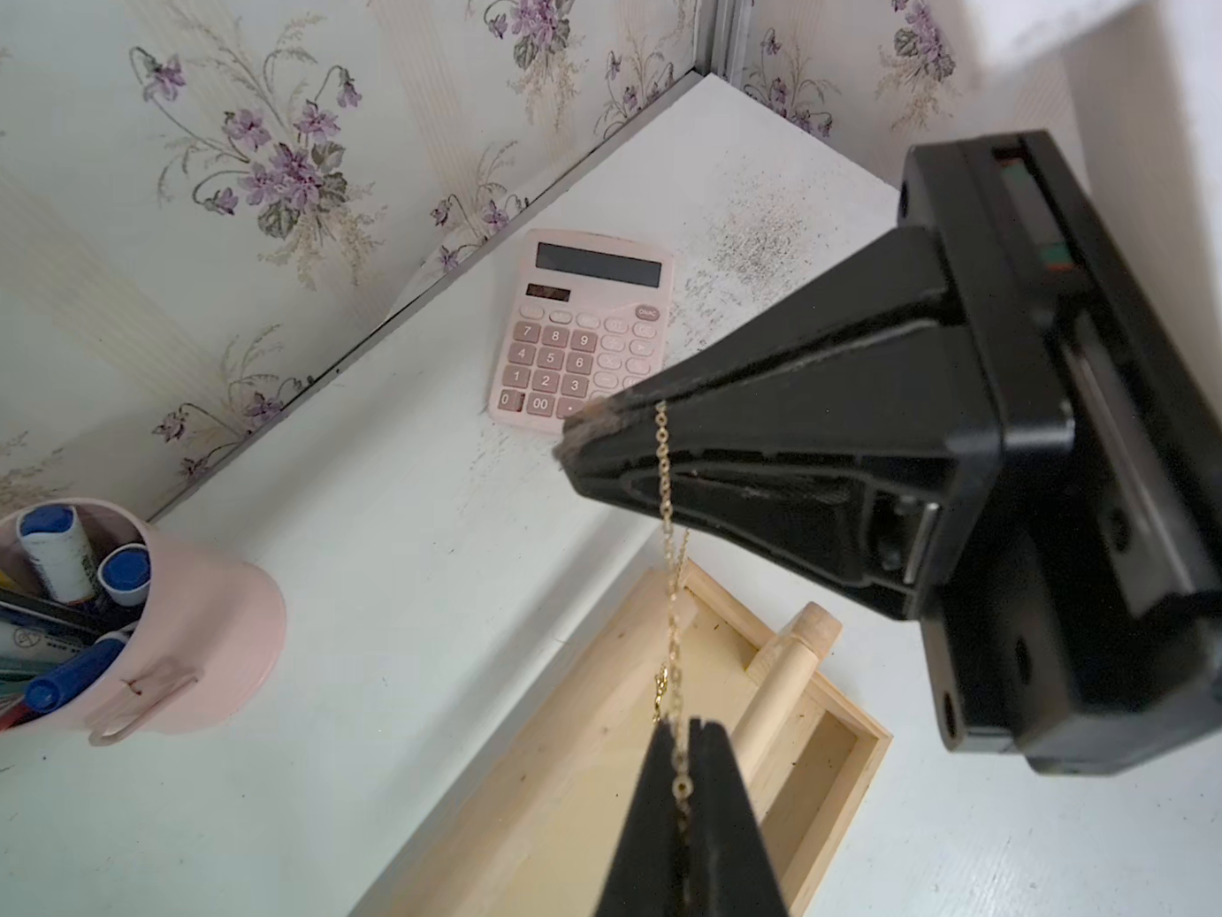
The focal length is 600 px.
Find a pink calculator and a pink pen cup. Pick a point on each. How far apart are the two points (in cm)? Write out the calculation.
Pink calculator: pixel (593, 298), depth ≈ 45.4 cm
Pink pen cup: pixel (193, 667), depth ≈ 28.8 cm
Offset in the image plane ≈ 25.8 cm
Depth offset = 45.4 − 28.8 = 16.6 cm
Total distance = √(offset in the image plane² + depth offset²) = √(25.8² + 16.6²) = 30.7 cm
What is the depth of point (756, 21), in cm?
61.5
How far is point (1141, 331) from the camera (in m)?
0.093
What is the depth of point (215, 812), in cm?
32.4
